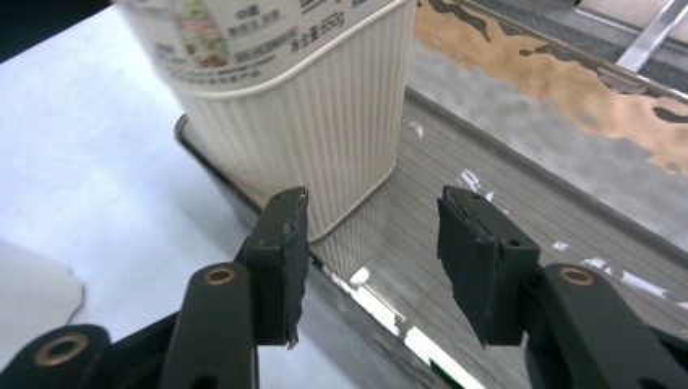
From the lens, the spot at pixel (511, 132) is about 22 centimeters away.
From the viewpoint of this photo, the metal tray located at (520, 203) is 20 centimeters away.
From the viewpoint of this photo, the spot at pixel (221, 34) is 8 centimeters away.
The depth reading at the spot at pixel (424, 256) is 19 centimeters.
